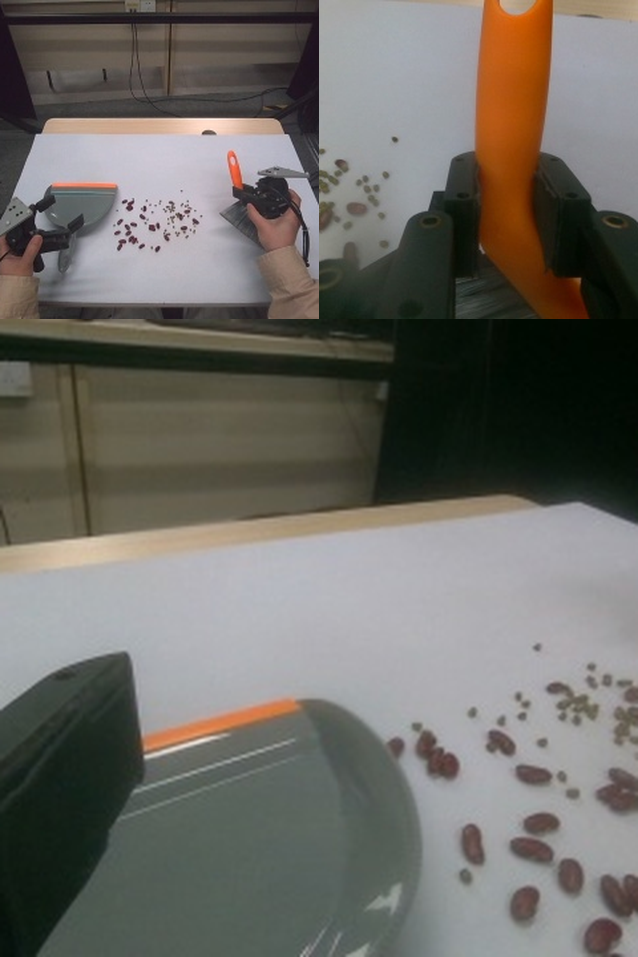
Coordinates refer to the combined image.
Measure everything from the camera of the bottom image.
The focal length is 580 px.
[request] Tell me the distance between the grey dustpan at (237, 839) and the spot at pixel (569, 860). Tell me briefly.
[reply] Straight line: 12.9cm.
[request] Identify whichever of the spot at pixel (290, 410) and the grey dustpan at (237, 839) lies farther from the camera. Tell me briefly.
[reply] Probably the spot at pixel (290, 410).
[request] Can you tell how far the spot at pixel (569, 860) is from the camera? Tell me briefly.
[reply] Around 22.0cm.
[request] Less than 47cm between the lens and the spot at pixel (474, 875)? (yes/no)
[reply] yes
[request] Who's closer to the camera, the spot at pixel (131, 514) or the spot at pixel (602, 833)? Tell me briefly.
[reply] Going with the spot at pixel (602, 833).
[request] Which has more distance from the camera: the spot at pixel (330, 791) or the spot at pixel (480, 392)? Answer in a sentence.
[reply] The spot at pixel (480, 392) is farther.
[request] The spot at pixel (290, 410) from the spot at pixel (474, 875), distance? Tell me briefly.
[reply] ~158.2cm
